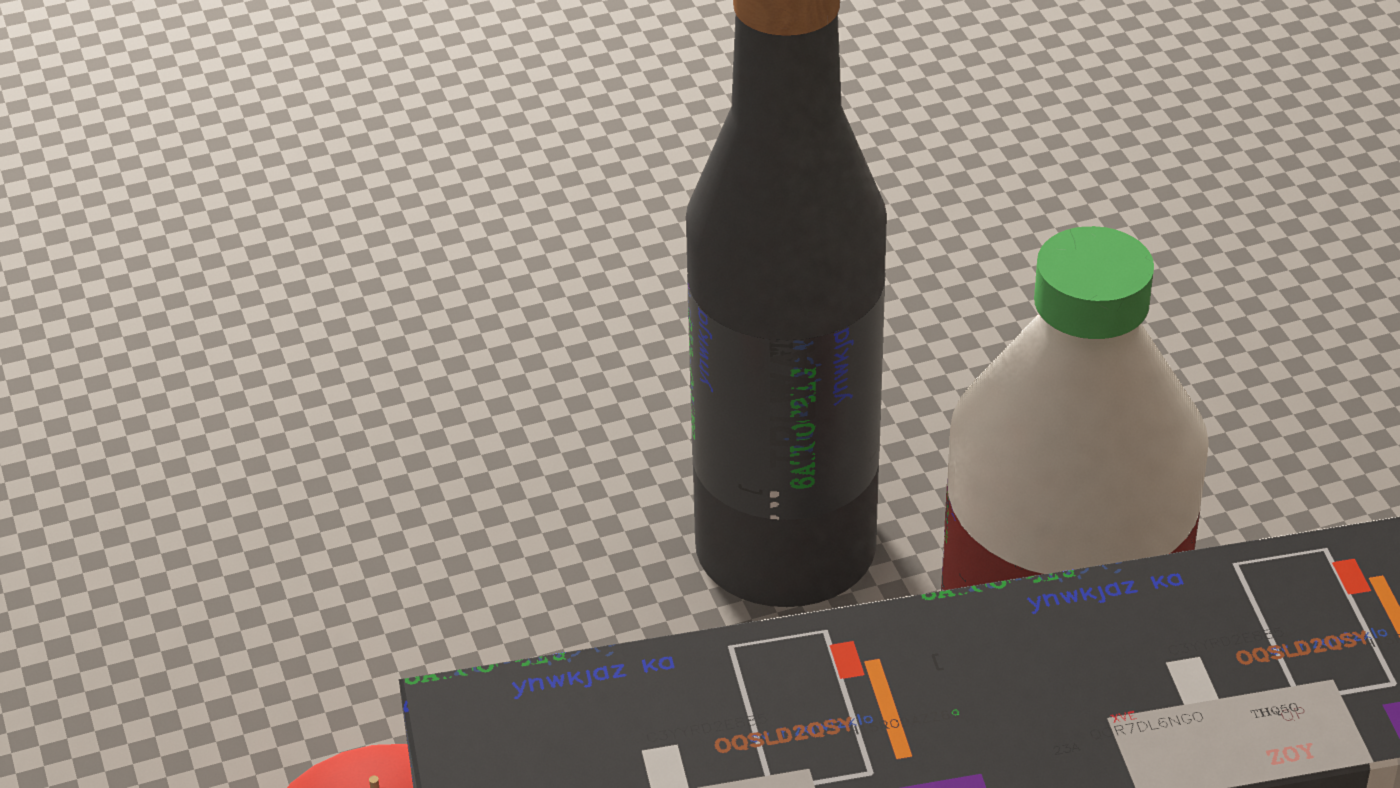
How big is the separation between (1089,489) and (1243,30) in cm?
45.4

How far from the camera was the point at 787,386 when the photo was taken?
86.2 centimetres

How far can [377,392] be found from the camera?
100.7cm

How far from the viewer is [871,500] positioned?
0.919m

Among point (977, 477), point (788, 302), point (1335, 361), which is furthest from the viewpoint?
point (1335, 361)

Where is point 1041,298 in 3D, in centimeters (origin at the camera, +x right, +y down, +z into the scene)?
(8.8, -2.5, 74.1)

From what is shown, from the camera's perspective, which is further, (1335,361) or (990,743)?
(1335,361)

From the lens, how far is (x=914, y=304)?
103.6 cm

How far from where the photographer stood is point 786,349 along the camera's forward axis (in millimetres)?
852

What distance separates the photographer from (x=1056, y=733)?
47.9 cm

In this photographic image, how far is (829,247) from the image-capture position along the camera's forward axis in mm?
832

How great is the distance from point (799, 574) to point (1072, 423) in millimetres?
187

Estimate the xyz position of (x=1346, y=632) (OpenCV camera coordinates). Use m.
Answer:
(0.111, 0.041, 0.495)

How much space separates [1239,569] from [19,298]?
0.645 m

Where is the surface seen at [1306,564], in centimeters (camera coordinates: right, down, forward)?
(10.7, 3.0, 50.7)

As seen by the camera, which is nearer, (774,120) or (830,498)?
(774,120)

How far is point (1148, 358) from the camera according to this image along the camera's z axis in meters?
0.753

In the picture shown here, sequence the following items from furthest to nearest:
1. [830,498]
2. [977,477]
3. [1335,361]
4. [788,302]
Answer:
[1335,361]
[830,498]
[788,302]
[977,477]

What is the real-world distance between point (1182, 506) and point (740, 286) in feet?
0.496

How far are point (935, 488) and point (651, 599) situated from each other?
0.107 meters

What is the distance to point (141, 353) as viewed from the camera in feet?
3.360

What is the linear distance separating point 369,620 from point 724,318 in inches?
6.53

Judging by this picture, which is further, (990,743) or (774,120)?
(774,120)
